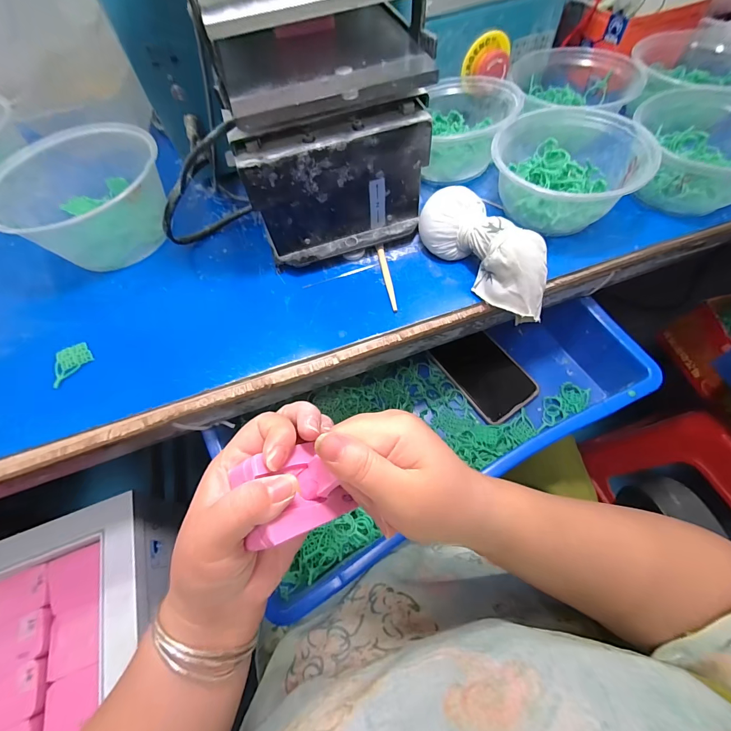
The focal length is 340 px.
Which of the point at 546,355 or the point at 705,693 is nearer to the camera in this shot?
the point at 705,693

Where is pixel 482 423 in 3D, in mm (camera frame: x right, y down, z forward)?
(137, 68, 395)

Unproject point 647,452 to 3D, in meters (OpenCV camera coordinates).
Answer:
(0.546, 0.169, 0.655)

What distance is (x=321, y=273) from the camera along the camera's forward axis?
34.4 cm

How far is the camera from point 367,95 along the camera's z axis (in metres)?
0.23

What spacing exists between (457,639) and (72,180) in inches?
23.19

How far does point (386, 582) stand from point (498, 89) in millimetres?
507

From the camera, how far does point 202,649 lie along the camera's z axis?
0.596ft

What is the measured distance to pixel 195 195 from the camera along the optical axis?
41.8 cm

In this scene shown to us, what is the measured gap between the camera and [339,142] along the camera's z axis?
0.851 ft

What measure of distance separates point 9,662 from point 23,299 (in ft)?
1.24

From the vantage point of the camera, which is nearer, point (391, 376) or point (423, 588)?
point (423, 588)

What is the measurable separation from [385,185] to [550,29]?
0.978 ft

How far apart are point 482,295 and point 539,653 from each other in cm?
25.0

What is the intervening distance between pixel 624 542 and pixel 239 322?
0.34 meters

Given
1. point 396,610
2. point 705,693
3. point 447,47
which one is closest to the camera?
point 705,693

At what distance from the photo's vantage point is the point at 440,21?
345 millimetres

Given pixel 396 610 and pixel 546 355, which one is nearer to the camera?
pixel 396 610

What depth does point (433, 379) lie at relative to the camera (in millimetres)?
420

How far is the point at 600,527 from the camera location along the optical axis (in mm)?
210

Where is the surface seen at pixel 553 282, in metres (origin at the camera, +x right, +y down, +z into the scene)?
(0.176, -0.078, 0.318)

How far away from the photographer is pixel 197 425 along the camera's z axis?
1.046 feet

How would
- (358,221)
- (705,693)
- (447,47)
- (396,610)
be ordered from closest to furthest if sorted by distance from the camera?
(705,693) → (396,610) → (358,221) → (447,47)
